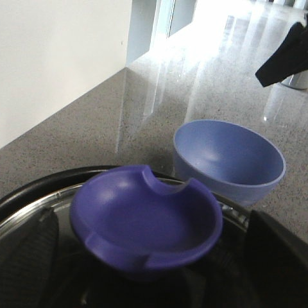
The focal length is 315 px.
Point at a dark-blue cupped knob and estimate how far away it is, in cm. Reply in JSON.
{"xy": [142, 217], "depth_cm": 13.4}
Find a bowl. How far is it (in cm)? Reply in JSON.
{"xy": [232, 157], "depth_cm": 48.9}
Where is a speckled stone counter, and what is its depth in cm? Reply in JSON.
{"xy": [83, 122], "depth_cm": 53.0}
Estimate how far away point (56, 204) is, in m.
0.188
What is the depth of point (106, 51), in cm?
65.3
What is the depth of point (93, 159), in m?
0.453
